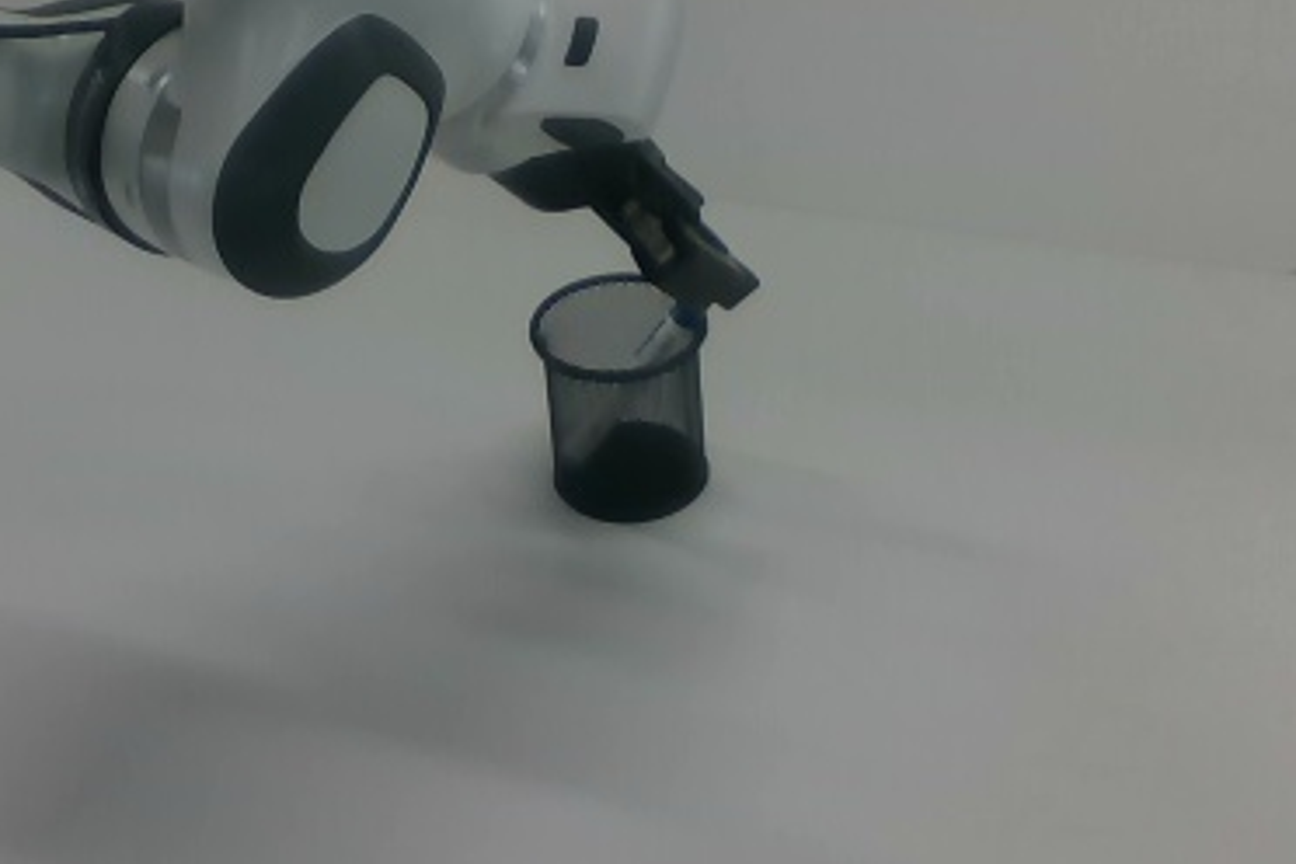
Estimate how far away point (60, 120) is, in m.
0.84
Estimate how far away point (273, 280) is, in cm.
79.4
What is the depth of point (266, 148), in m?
0.77
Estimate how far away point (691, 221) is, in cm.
95.4
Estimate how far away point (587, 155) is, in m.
0.89
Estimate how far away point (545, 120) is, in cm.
84.0
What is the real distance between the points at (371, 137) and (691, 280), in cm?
21.2
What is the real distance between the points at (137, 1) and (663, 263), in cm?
25.1
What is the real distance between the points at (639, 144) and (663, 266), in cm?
5.4
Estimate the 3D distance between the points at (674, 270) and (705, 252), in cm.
1.6
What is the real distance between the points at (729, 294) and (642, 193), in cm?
9.1
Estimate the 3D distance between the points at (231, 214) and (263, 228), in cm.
1.3
